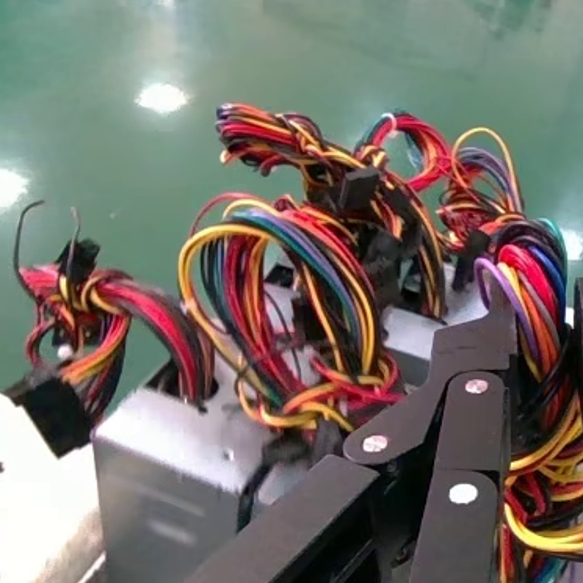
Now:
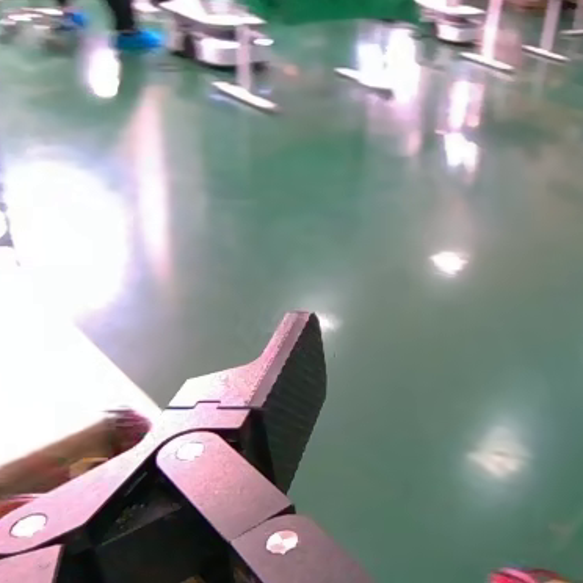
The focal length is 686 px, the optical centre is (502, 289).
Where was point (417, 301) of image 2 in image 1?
[110, 133]
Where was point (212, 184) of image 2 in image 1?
out of view
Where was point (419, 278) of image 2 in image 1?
[109, 107]
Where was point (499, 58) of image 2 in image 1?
out of view
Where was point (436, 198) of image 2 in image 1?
[125, 18]
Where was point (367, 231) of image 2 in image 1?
[33, 57]
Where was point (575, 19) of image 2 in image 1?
out of view
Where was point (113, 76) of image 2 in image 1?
out of view
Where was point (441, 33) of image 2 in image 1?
out of view
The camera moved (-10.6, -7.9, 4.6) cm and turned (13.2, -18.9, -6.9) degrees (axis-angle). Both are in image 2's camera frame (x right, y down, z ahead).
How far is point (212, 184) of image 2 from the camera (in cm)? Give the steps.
Match in image 1: out of view, so can't triangulate
Estimated depth ≈ 243.4 cm
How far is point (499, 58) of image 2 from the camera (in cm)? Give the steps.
Match in image 1: out of view, so can't triangulate
Estimated depth ≈ 441.7 cm
